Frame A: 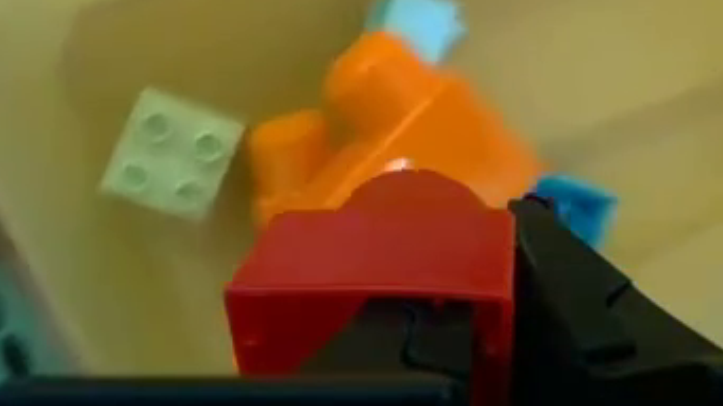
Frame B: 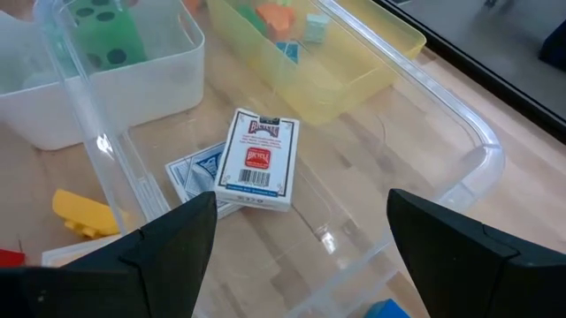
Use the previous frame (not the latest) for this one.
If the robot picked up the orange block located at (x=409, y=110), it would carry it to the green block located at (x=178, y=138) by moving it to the left in the frame.
